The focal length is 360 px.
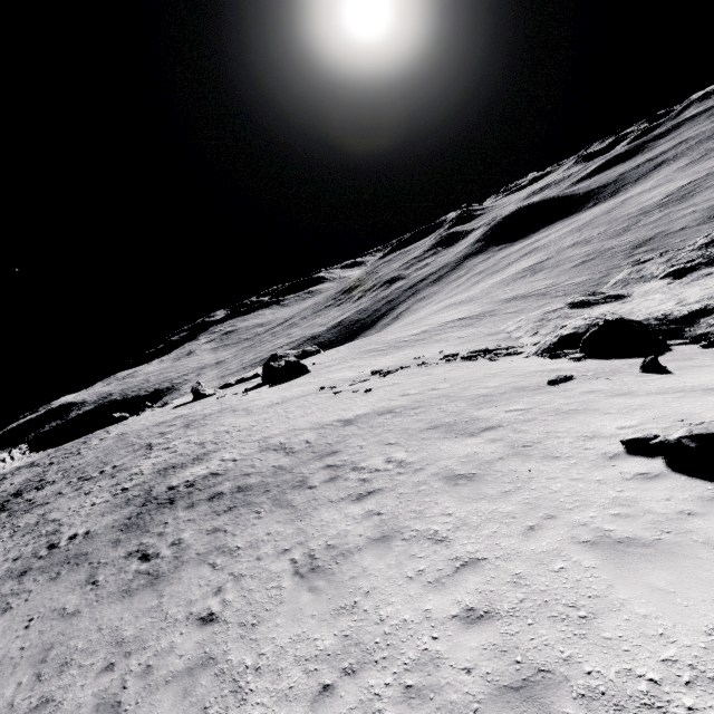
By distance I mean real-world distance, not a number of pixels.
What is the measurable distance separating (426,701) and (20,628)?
13.3 meters

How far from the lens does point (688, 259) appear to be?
102 ft

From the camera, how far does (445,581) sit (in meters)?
5.96

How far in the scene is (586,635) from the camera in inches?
162

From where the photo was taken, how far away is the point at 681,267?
30.3 m

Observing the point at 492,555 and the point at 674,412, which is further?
the point at 674,412

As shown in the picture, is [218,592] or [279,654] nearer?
[279,654]

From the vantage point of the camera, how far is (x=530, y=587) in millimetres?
5098

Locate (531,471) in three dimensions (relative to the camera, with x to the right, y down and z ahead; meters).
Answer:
(4.01, 2.63, 8.20)

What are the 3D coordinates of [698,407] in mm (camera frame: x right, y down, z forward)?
(7685, 1141, 8023)

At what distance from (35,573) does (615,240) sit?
258ft

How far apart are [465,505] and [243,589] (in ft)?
17.7

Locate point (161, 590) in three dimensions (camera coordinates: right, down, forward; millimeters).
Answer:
(-5232, 6245, 9539)

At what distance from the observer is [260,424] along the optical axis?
72.8 ft

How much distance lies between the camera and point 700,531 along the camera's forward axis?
4879mm

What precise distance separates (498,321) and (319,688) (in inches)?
1647

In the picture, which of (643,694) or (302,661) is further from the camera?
(302,661)

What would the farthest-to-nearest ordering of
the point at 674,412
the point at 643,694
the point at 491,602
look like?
the point at 674,412
the point at 491,602
the point at 643,694

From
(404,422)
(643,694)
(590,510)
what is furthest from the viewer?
(404,422)

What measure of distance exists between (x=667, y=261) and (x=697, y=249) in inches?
86.7

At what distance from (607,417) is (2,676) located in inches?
651

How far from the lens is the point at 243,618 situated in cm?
725

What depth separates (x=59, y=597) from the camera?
11.5 metres
